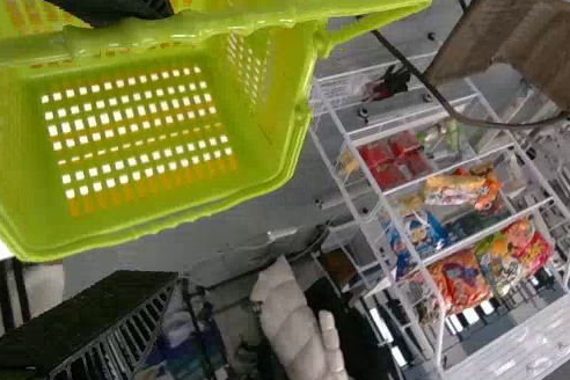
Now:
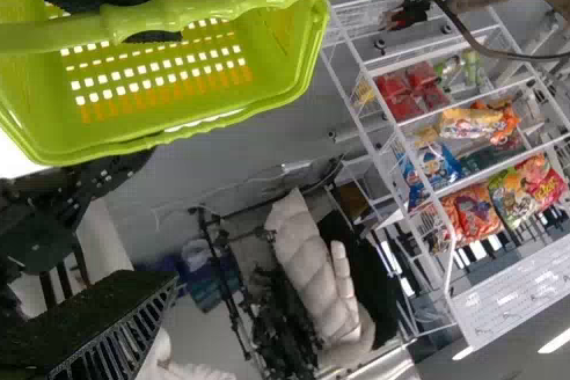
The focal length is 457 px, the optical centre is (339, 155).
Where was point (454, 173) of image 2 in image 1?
[441, 240]
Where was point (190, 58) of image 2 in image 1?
[179, 149]
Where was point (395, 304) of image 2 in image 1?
[387, 377]
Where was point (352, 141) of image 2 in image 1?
[338, 208]
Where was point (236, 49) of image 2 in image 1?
[224, 139]
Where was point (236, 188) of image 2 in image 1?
[222, 257]
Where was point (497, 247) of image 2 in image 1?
[489, 311]
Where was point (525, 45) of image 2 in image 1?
[503, 111]
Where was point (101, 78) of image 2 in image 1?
[92, 171]
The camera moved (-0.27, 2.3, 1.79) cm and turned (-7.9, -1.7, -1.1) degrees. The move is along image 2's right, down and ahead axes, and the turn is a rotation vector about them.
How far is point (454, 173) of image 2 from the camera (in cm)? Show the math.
In image 1: (441, 240)
Lens distortion: small
With the camera's turn undone = (441, 240) rotated by (7.9, 1.7, 1.1) degrees = (453, 178)
Parallax in y = 178 − 173 = 5 px, too small to triangulate
Estimated depth ≈ 177.7 cm
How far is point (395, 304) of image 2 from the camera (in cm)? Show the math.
In image 1: (387, 377)
Lens distortion: small
With the camera's turn undone = (387, 377) rotated by (7.9, 1.7, 1.1) degrees = (394, 305)
Parallax in x = 394 − 395 = -1 px, too small to triangulate
Estimated depth ≈ 333.5 cm
